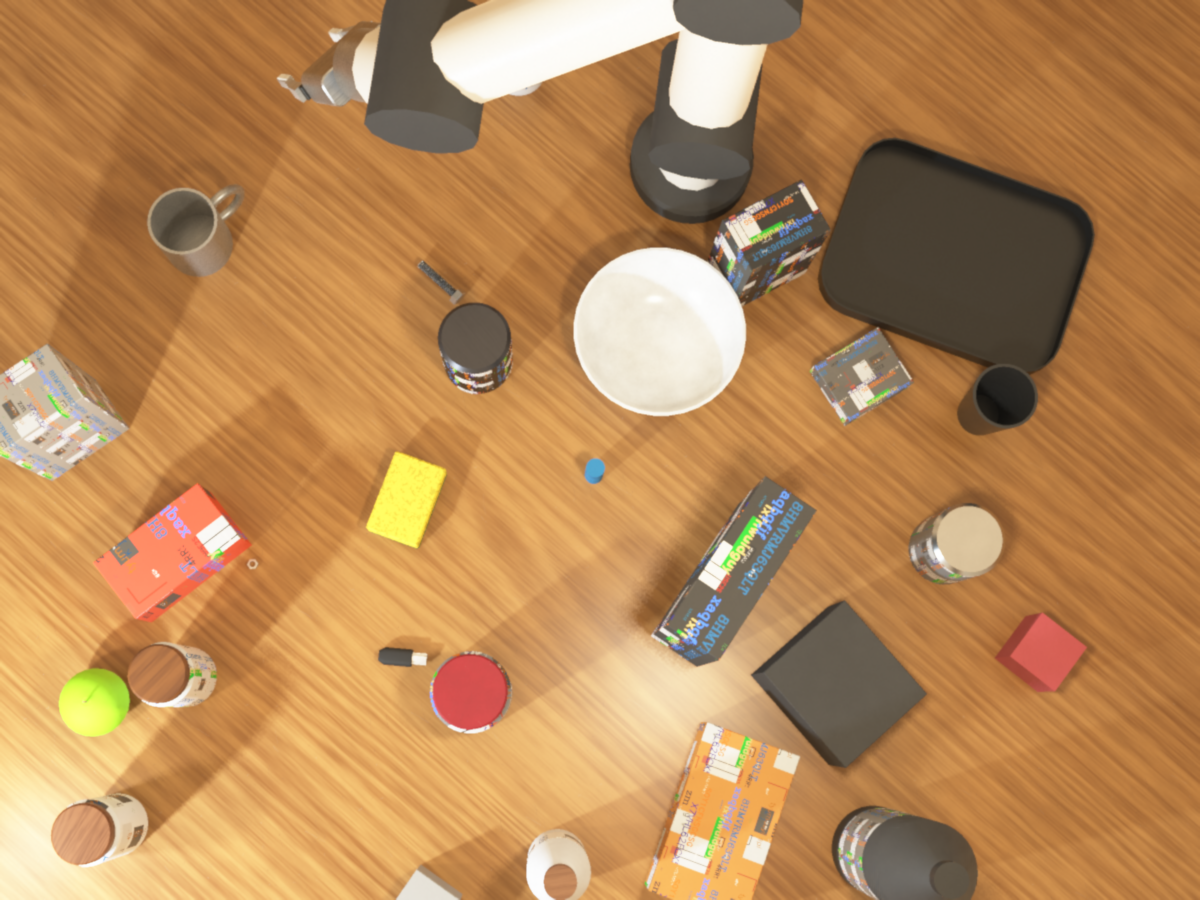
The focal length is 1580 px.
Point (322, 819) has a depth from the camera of 1.61 m.
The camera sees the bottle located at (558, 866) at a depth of 1.39 m.
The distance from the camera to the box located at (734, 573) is 1.46 m.
